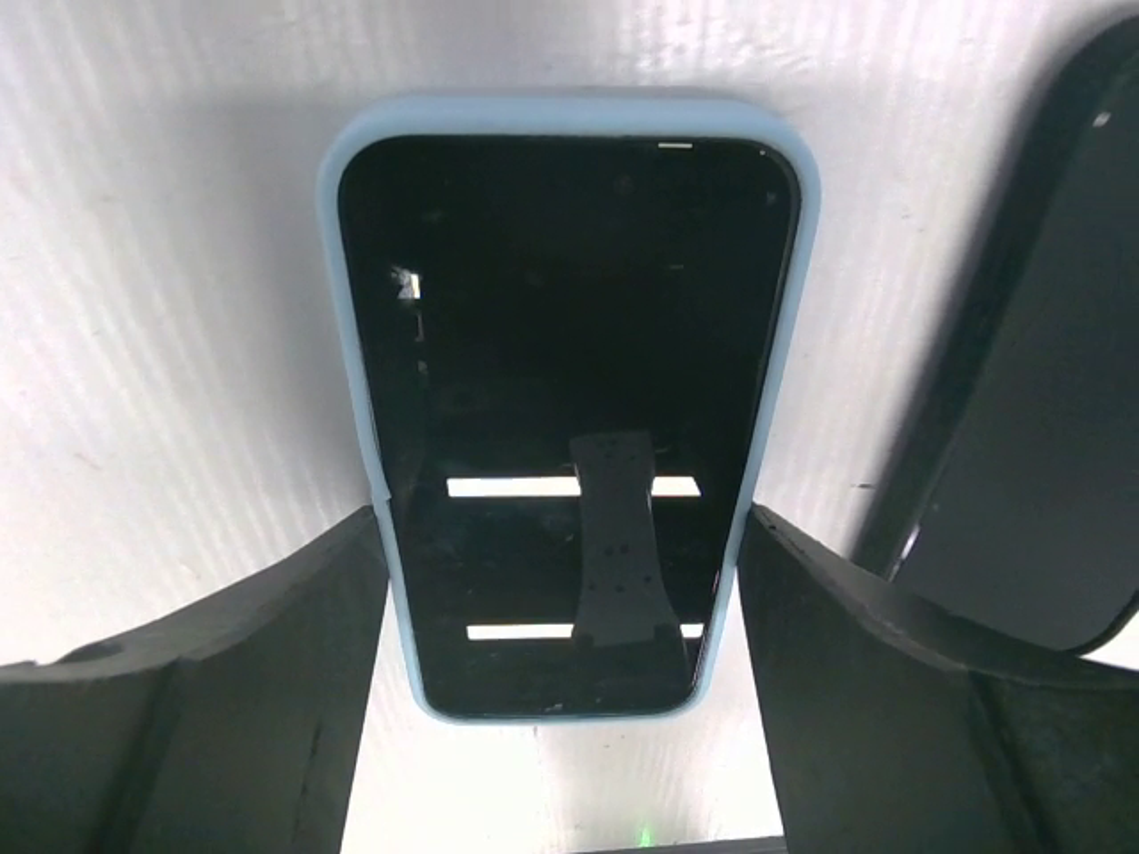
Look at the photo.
width of the phone seen at (566,274) in m?
=> 0.073 m, roughly.
Camera-to-phone seen at (566,274) range in m?
=> Estimated at 0.107 m.
